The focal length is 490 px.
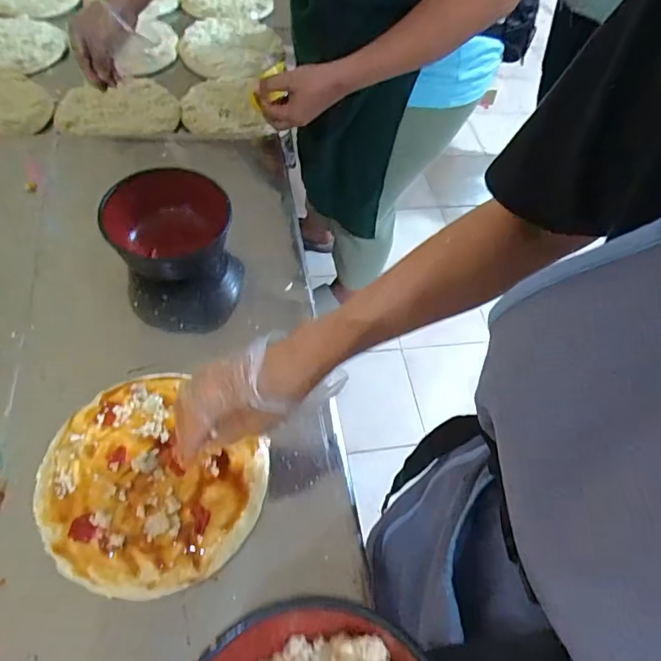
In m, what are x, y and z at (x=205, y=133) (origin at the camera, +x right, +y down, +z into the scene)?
(-0.212, -0.334, 0.833)

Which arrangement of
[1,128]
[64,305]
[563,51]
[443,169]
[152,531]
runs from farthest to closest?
1. [443,169]
2. [563,51]
3. [1,128]
4. [64,305]
5. [152,531]

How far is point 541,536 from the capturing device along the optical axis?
18.8 centimetres

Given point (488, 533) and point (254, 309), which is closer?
point (488, 533)

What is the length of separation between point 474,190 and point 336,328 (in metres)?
1.758

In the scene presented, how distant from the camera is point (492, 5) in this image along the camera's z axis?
60.8 centimetres

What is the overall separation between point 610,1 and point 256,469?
1620 millimetres

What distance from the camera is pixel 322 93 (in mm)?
692

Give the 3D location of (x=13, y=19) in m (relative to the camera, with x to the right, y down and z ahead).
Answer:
(-0.655, -0.644, 1.018)

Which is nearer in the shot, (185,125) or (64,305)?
(64,305)

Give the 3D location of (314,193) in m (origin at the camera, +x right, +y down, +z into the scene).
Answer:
(-0.032, -0.279, 1.000)

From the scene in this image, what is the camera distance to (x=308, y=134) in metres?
0.866

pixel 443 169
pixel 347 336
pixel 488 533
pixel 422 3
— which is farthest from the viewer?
pixel 443 169

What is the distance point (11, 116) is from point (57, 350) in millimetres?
525

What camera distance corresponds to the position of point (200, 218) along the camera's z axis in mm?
621

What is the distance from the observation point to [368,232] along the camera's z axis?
1102 mm

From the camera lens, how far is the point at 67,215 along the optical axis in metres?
0.621

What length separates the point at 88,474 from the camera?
43.6 cm

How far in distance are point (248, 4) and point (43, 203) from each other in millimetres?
764

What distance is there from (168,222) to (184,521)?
14.32 inches

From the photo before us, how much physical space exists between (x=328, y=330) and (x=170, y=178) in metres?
0.340

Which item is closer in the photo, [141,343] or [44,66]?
[141,343]

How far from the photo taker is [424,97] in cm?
80.1
